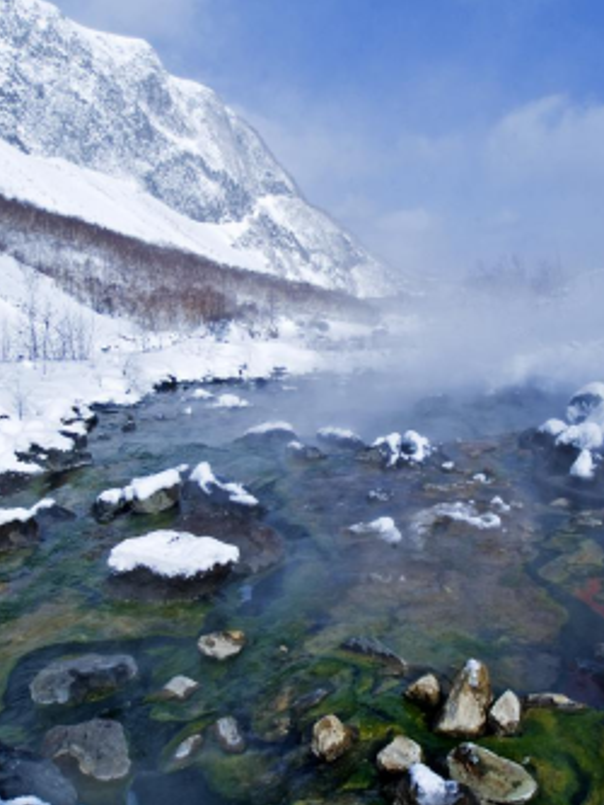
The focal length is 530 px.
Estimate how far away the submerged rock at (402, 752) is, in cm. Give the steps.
Endpoints: (375, 754), (423, 754)
Real size ≈ 33.4 cm
Size in the image = 423 − 375 = 48 px
Distance from the camera = focal length × real size ÷ size in the image = 530 × 33.4 ÷ 48 = 368.8 cm
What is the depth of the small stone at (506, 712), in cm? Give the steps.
Endpoints: (507, 689), (507, 735)
Real size ≈ 37.0 cm
Size in the image = 735 − 689 = 46 px
Distance from the camera = focal length × real size ÷ size in the image = 530 × 37.0 ÷ 46 = 426.3 cm
